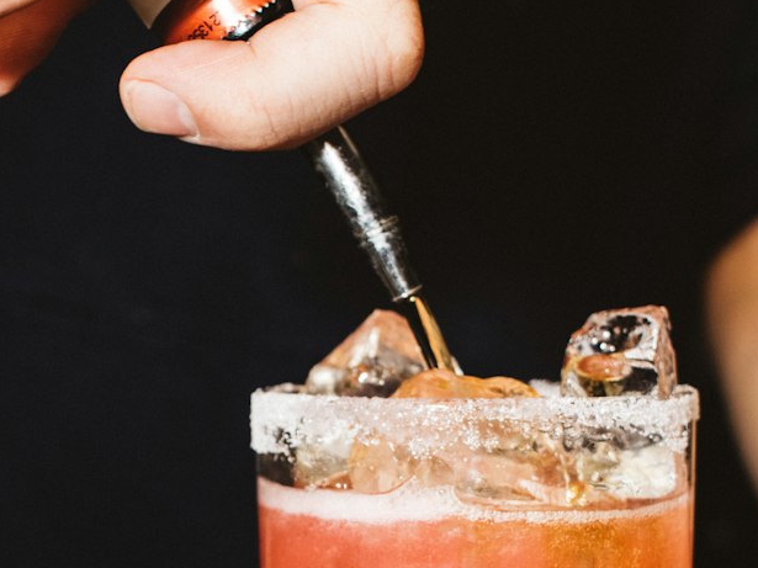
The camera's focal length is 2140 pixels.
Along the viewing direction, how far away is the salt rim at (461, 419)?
38.3 centimetres
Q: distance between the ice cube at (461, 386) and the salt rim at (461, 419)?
2.4 centimetres
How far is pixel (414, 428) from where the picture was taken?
38.6 centimetres
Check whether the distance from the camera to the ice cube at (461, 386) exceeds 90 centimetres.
No
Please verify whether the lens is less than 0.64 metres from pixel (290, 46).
Yes
